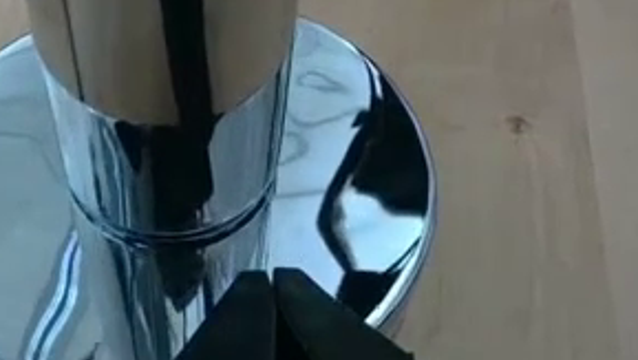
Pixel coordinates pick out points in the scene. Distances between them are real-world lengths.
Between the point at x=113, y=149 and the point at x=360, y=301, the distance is 49mm.
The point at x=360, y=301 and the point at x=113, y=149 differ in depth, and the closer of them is the point at x=113, y=149.
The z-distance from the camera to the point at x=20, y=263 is 116mm.
